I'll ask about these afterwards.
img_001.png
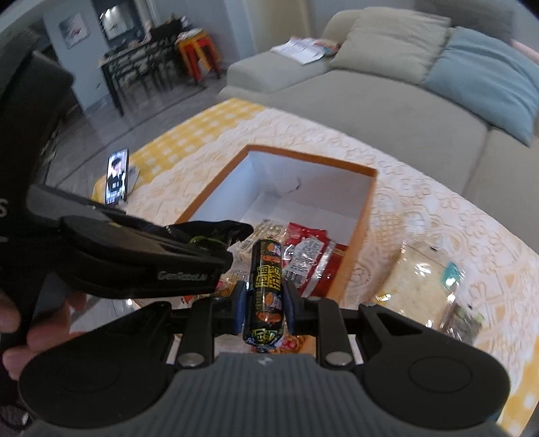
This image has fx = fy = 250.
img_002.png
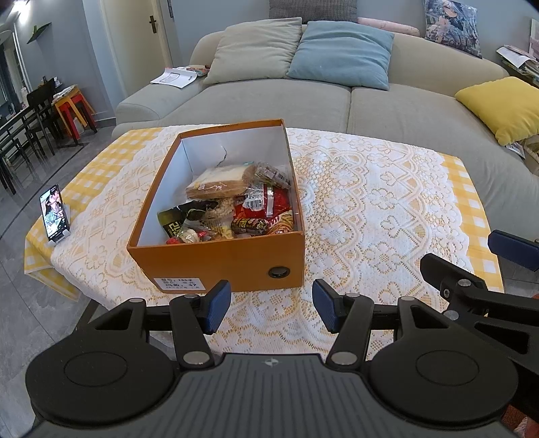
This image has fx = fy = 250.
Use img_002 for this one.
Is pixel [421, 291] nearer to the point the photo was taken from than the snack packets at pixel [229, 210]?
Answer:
Yes.
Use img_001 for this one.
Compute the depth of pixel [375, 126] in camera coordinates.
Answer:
Around 57.4 centimeters.
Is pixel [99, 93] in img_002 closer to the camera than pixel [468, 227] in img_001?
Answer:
No.
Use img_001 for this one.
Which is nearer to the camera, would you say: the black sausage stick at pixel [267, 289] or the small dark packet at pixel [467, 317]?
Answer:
The black sausage stick.
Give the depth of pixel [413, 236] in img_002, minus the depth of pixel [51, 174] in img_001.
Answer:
-172.6 centimeters.
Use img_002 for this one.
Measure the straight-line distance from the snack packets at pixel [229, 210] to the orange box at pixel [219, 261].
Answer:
Around 15.4 centimeters.
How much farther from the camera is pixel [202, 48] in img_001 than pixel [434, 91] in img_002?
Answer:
116.1 centimeters.
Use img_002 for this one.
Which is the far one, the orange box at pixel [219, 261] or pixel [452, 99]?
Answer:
Pixel [452, 99].
